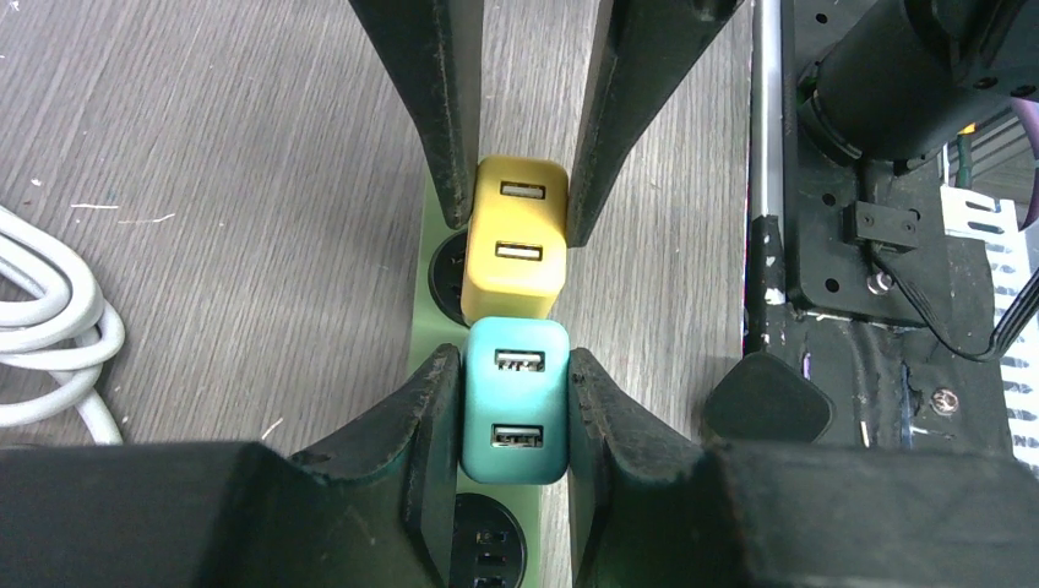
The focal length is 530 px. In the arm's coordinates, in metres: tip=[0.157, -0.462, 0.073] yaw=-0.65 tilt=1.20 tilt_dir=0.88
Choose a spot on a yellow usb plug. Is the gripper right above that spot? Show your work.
Yellow usb plug: at (513, 281)
Where the gripper would land: (510, 360)
Error right in the picture ≈ -0.001 m
Error up in the picture ≈ 0.016 m
Picture right, in the arm's axes = (cos(yaw), sin(yaw)) = (cos(-0.65), sin(-0.65)) = (0.796, -0.605)
Picture up, in the arm's axes = (-sin(yaw), cos(yaw)) = (0.605, 0.796)
Move = error right * picture right + error up * picture up = -0.001 * (0.796, -0.605) + 0.016 * (0.605, 0.796) = (0.009, 0.013) m
Goal = tip + move = (0.157, -0.462) + (0.009, 0.013) = (0.166, -0.449) m
Length of the move = sqrt(0.009^2 + 0.013^2) = 0.016 m
Lined up (within 0.02 m)? 0.016 < 0.02, so yes
